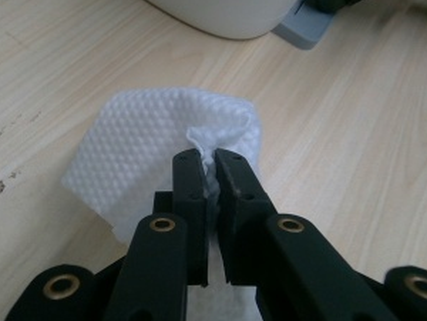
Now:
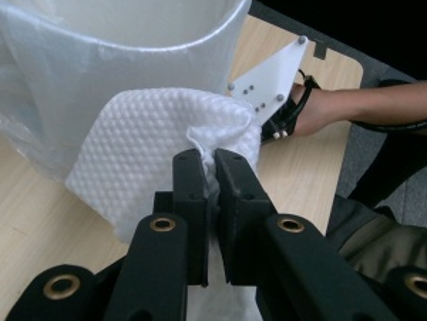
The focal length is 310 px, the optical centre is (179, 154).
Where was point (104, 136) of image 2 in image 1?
moved
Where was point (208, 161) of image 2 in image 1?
moved
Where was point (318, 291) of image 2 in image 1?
on the gripper
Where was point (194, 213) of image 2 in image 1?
on the gripper
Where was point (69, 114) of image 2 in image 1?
out of view
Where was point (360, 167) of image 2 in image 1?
hidden
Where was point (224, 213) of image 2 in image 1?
on the gripper
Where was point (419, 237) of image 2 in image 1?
out of view
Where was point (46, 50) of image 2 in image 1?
out of view
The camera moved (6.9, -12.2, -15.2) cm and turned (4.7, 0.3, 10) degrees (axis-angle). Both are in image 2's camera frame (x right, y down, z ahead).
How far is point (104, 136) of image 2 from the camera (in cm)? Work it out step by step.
Match in image 1: it moved, so can't triangulate
Estimated depth: about 16.2 cm
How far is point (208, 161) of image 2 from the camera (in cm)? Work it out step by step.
Match in image 1: it moved, so can't triangulate
Estimated depth: about 12.4 cm
